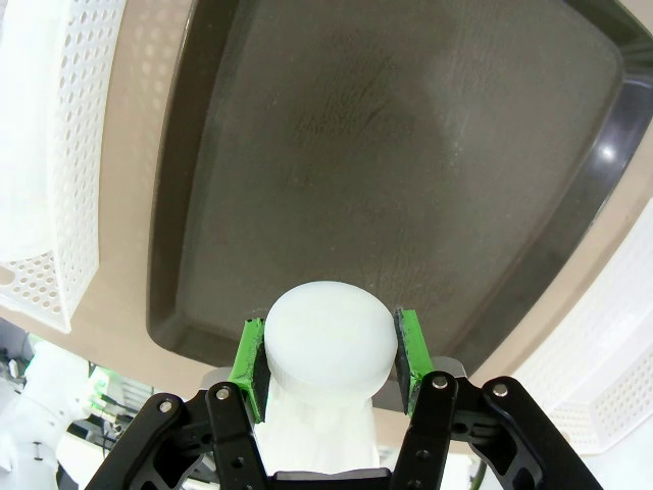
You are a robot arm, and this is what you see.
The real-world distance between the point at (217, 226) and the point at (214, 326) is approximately 10.8cm.
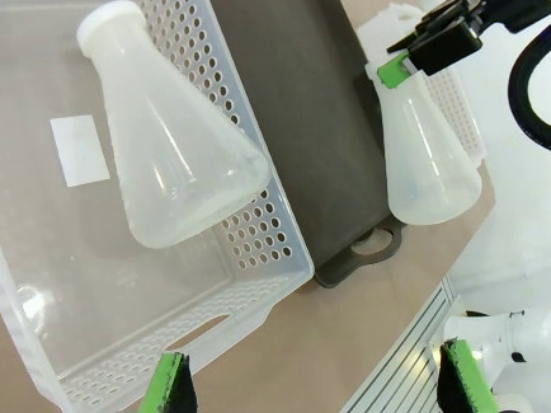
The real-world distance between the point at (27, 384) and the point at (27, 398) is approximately 0.9cm.
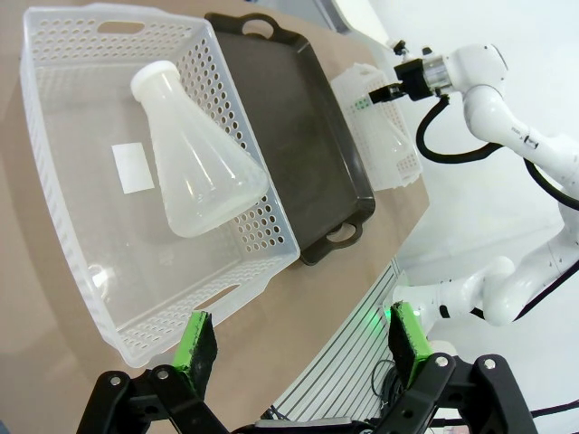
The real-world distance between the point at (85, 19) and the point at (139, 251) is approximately 22.4cm.
